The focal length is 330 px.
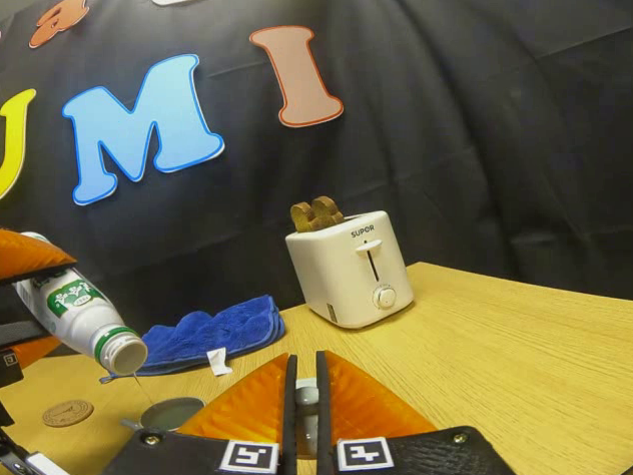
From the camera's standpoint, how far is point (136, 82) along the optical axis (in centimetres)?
60.9

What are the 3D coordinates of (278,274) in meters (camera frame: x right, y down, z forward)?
(-0.081, 0.091, 0.689)

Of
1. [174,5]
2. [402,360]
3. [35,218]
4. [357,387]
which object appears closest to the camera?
[357,387]

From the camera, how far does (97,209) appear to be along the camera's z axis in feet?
1.91

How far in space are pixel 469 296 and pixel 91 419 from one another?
1.834ft

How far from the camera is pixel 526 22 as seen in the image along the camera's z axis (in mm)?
383

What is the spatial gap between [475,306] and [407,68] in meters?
0.68

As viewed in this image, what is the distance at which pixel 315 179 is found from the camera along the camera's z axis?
727mm

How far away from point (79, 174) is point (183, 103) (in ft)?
1.02

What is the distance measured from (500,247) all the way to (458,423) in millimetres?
542

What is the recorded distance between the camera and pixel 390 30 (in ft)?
2.33

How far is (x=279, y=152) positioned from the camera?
0.70 meters

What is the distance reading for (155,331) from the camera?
0.57 metres

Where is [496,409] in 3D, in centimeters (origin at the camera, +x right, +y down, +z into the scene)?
(13.6, 14.8, 17.7)

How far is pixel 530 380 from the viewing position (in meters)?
0.19

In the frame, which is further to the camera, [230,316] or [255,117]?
[255,117]

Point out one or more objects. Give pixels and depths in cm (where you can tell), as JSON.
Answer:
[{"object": "black quilted cloth", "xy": [505, 99], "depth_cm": 50.9}, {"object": "white toaster", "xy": [350, 268], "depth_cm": 43.3}, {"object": "pale wooden table", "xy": [555, 370]}, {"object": "folded blue towel", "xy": [214, 332], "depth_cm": 47.9}, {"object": "round coaster", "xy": [67, 413]}]

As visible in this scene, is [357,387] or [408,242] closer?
[357,387]
